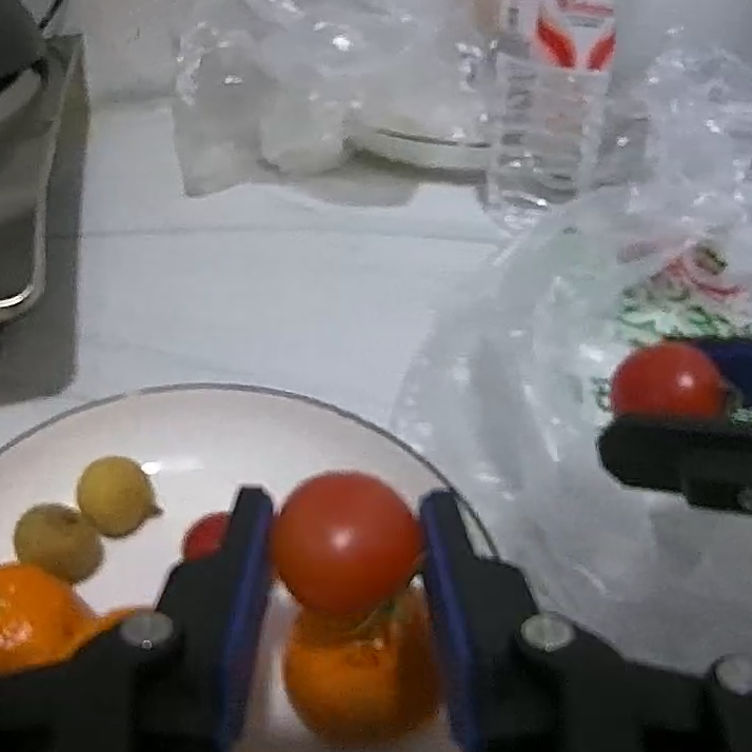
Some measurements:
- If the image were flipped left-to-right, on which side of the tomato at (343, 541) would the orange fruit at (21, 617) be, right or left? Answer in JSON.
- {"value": "right"}
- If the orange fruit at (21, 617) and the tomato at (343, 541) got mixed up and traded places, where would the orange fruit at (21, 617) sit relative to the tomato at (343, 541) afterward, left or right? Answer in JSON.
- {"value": "right"}
